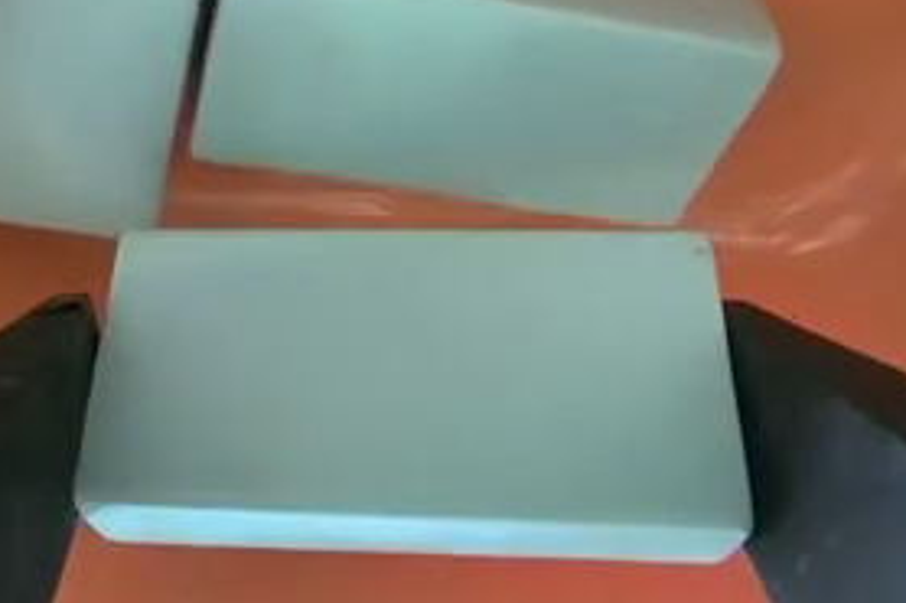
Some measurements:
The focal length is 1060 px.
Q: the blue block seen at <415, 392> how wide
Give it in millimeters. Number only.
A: 30
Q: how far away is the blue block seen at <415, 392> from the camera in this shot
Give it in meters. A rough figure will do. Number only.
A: 0.10
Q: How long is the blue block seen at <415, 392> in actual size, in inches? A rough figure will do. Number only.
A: 2
